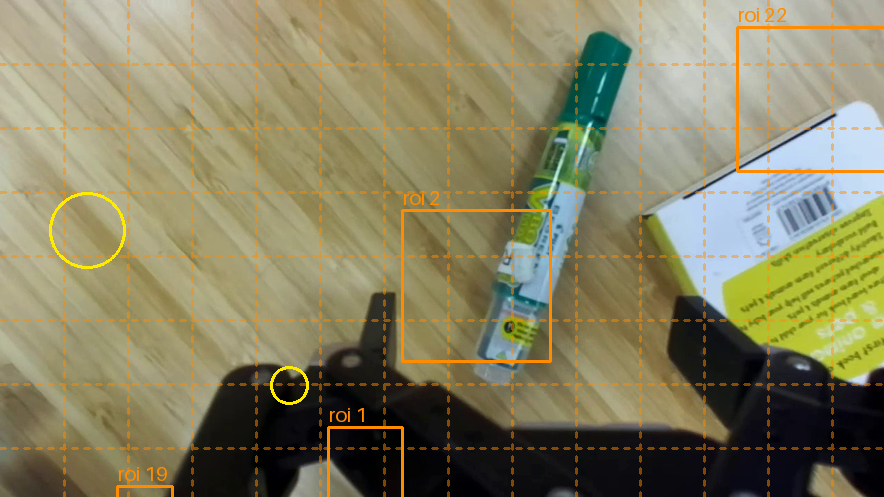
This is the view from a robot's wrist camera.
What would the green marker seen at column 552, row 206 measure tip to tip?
132 mm
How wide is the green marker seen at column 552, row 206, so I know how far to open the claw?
19 mm
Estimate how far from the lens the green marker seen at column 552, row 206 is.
179 mm
